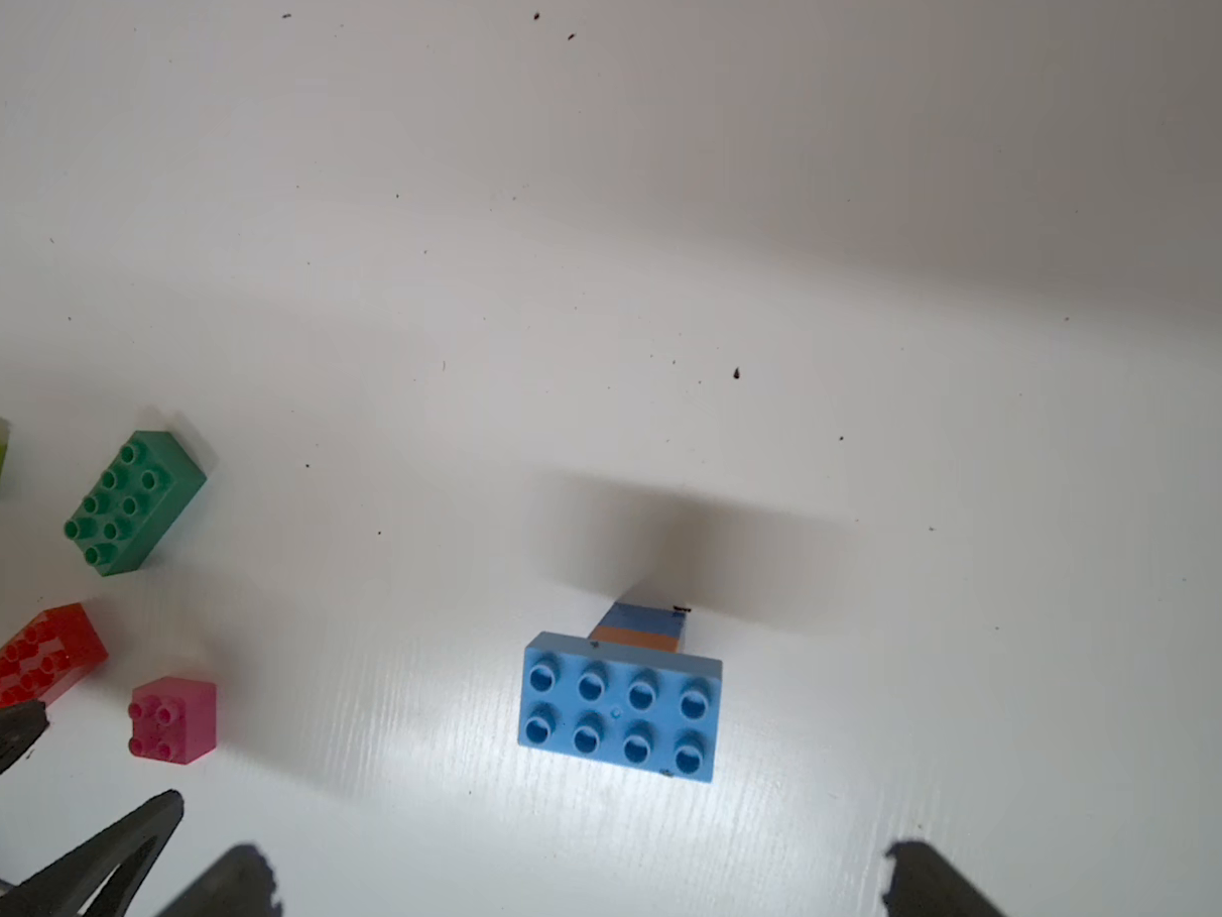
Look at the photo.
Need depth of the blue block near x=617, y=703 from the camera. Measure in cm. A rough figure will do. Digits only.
21
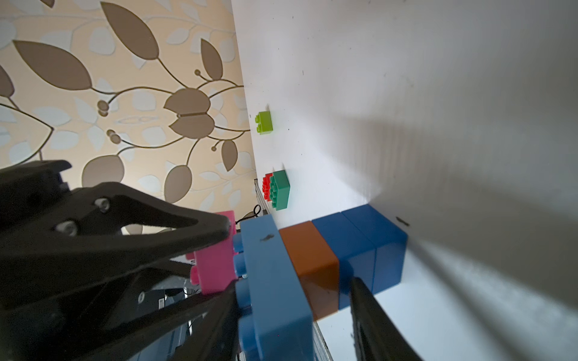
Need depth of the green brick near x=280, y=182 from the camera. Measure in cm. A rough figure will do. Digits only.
29
